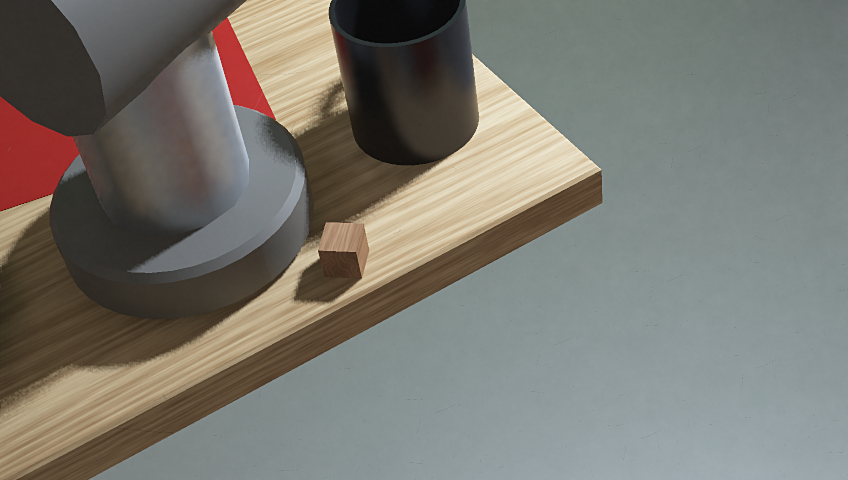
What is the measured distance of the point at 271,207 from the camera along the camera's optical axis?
0.680m

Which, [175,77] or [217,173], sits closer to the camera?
[175,77]

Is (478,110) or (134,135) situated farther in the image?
(478,110)

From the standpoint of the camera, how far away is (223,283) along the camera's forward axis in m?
0.667

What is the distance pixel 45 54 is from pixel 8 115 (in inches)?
10.47

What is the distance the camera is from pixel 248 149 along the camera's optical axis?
2.343ft

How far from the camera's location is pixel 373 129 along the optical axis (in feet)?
2.400

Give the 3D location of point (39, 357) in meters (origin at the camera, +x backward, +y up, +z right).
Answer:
(-0.675, -0.060, -0.197)

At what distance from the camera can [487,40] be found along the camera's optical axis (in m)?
2.301

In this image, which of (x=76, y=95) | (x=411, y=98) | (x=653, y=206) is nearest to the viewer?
(x=76, y=95)

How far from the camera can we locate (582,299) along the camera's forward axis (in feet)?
6.124

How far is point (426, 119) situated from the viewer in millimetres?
720

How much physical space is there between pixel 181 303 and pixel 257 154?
9.5 cm

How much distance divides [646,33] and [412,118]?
63.77 inches

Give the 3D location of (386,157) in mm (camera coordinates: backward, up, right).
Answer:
(-743, 46, -21)

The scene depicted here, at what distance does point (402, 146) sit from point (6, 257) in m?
0.227

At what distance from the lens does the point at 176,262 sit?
66.1 cm
